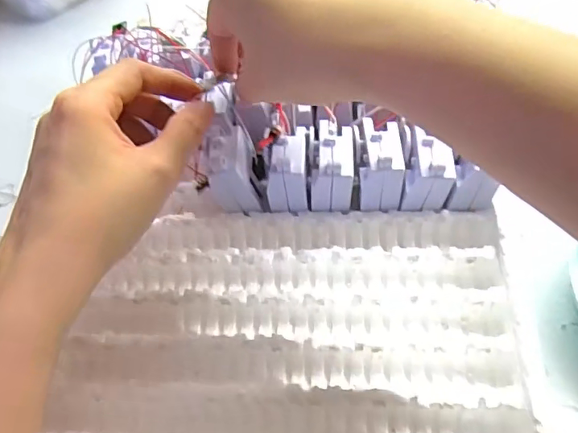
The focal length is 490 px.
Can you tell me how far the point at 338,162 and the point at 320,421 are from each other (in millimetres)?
136

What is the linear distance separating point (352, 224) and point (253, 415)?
12.0 centimetres

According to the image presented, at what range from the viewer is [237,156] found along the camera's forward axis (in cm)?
27.7

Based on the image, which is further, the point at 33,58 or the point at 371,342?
the point at 33,58

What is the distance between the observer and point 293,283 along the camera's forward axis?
291mm

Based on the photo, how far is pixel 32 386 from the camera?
225mm

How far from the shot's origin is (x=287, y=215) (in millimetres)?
298

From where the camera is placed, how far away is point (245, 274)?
0.296 metres

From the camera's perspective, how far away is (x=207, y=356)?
0.874ft

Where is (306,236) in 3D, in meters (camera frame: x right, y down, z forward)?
(0.011, 0.012, 0.302)

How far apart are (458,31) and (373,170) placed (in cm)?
11.0

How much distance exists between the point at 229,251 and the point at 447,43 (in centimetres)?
17.1

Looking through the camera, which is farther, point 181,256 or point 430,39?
point 181,256

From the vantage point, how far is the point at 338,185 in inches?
10.77

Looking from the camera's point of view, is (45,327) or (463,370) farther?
(463,370)

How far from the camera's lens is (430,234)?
294 mm

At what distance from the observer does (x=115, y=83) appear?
0.791 feet

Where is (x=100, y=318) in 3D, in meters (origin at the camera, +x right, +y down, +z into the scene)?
(-0.110, 0.059, 0.286)

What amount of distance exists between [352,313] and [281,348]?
46mm

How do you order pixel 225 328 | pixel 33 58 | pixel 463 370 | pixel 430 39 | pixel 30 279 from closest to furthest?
pixel 430 39
pixel 30 279
pixel 463 370
pixel 225 328
pixel 33 58

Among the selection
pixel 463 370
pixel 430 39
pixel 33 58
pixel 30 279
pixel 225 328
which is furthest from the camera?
pixel 33 58

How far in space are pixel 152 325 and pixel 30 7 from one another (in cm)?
39.9

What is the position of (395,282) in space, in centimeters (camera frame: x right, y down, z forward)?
(6.2, 3.8, 28.3)
